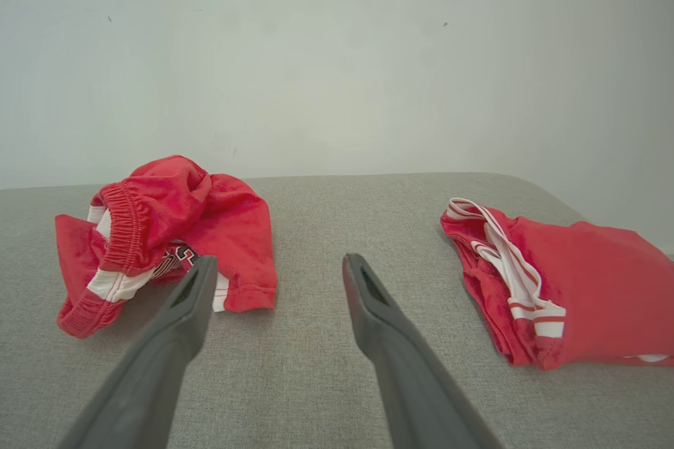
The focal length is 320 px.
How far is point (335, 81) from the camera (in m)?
0.55
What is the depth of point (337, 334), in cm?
23.2
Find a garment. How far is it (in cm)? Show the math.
Position in the image: (167, 219)
Edge pixels: (59, 257), (270, 224)
Size in pixels = sqrt((270 - 59)^2 + (257 - 224)^2) = 214 px
Actual size: about 15.7 cm
Distance from the camera = focal length * actual size / size in pixels = 320 * 15.7 / 214 = 23.5 cm
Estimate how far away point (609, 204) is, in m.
0.63
